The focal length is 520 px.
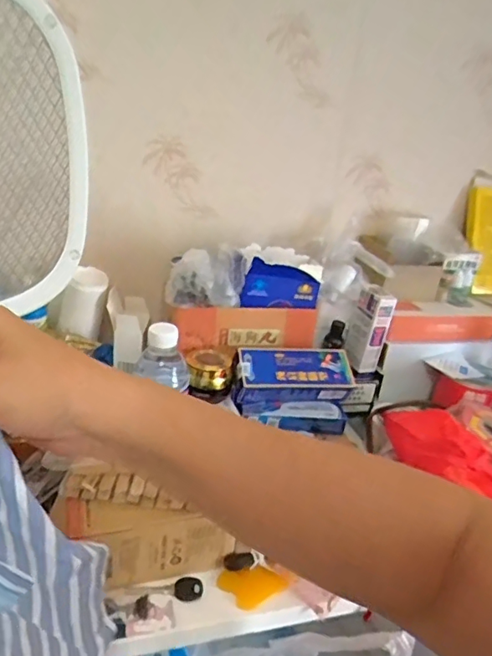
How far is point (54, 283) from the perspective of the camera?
18.80 inches

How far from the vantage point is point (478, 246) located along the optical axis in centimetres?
86.7

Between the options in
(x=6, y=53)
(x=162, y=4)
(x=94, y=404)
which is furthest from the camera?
(x=162, y=4)

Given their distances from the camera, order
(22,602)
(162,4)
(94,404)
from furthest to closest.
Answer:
(162,4) → (22,602) → (94,404)

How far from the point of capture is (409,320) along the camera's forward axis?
775 mm

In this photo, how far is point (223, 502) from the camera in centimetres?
29.8

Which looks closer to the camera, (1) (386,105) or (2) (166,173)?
(2) (166,173)

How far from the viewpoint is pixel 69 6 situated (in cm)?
63.3

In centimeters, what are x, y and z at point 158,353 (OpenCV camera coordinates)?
(-9.3, 2.7, 55.4)

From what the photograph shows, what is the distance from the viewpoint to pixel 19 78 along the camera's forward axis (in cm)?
40.7

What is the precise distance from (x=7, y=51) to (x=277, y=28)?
420mm

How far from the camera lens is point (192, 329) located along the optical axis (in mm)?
699

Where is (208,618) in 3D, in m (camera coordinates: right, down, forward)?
(-0.036, 0.279, 0.501)

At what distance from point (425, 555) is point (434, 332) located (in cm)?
54.2

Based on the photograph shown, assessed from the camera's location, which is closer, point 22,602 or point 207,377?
point 22,602

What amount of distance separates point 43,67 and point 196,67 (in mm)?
345

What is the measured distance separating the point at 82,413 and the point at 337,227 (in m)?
0.660

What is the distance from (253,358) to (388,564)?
0.392 metres

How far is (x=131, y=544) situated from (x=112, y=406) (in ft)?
0.962

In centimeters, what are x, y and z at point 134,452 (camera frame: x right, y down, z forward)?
(-6.1, 6.8, 28.4)

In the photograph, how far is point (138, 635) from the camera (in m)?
0.477

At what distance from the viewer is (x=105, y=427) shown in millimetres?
269
